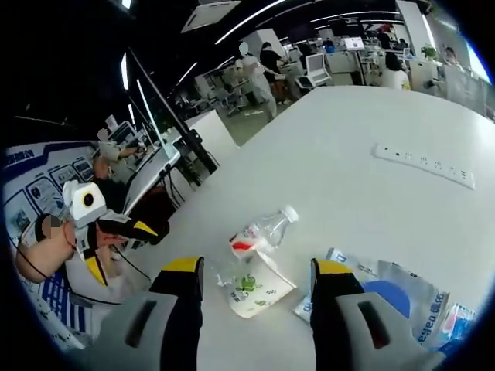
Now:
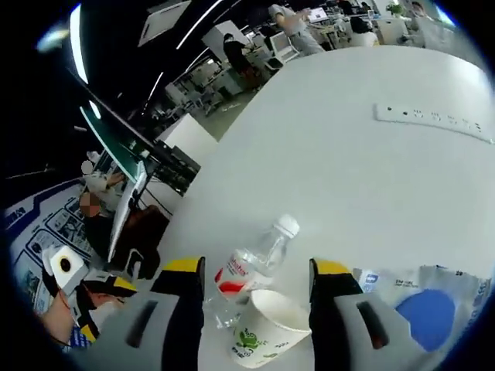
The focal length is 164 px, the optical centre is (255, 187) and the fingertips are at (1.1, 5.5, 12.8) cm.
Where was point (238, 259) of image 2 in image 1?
[252, 227]
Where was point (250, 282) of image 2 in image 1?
[257, 244]
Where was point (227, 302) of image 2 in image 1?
[235, 258]
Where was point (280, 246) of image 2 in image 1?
[281, 227]
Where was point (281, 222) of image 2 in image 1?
[286, 209]
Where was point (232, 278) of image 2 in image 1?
[244, 239]
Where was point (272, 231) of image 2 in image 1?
[278, 214]
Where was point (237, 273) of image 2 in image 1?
[249, 236]
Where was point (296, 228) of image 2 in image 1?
[296, 216]
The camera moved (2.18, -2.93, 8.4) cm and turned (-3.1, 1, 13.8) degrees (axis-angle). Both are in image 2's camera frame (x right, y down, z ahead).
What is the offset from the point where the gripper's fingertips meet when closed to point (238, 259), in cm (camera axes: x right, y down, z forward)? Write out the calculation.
In image 1: (252, 227)
Lens distortion: too large to triangulate
Depth ≈ 16.3 cm
Right of the camera ≈ -1.8 cm
Down from the camera ≈ 7.7 cm
Offset = (right, down, depth) − fingertips = (-1.8, 7.7, 16.3) − (1.1, 5.5, 12.8) = (-2.9, 2.2, 3.5) cm
Between the fingers? no
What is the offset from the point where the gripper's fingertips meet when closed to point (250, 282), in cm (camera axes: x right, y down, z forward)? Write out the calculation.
In image 1: (257, 244)
Lens distortion: too large to triangulate
Depth ≈ 14.6 cm
Right of the camera ≈ -0.5 cm
Down from the camera ≈ 9.6 cm
Offset = (right, down, depth) − fingertips = (-0.5, 9.6, 14.6) − (1.1, 5.5, 12.8) = (-1.6, 4.1, 1.8) cm
Between the fingers? no
